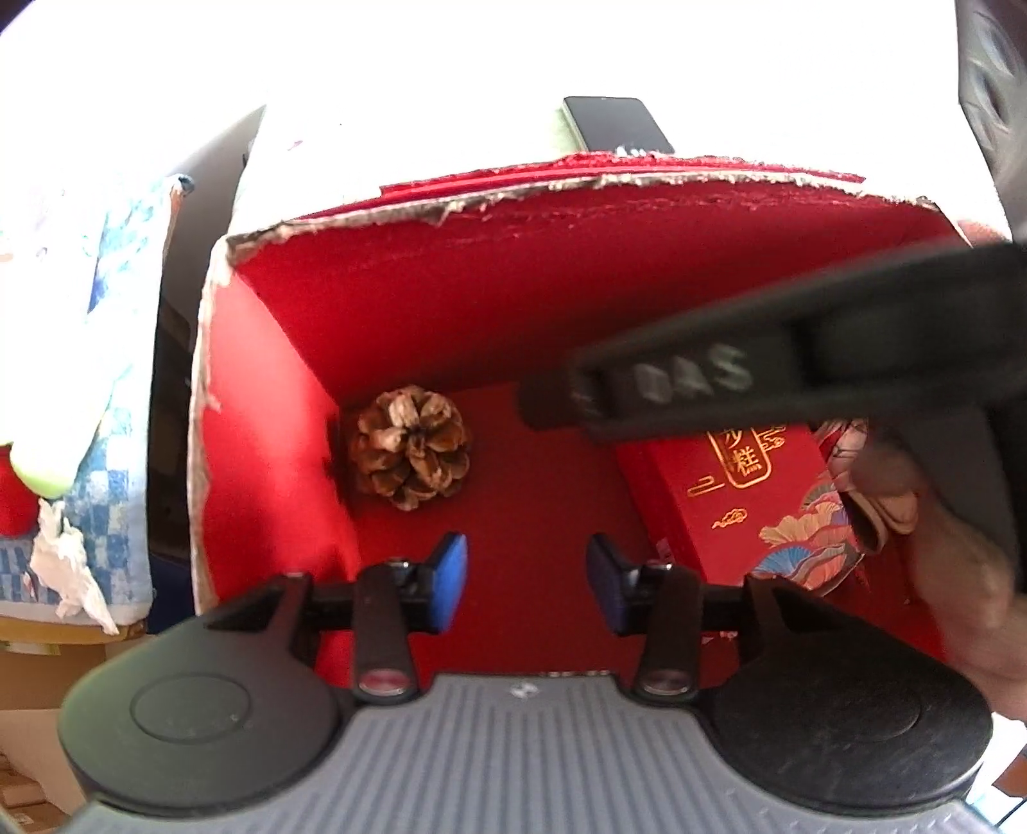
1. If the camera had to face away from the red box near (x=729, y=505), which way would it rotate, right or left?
left
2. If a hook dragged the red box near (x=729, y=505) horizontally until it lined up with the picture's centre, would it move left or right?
left
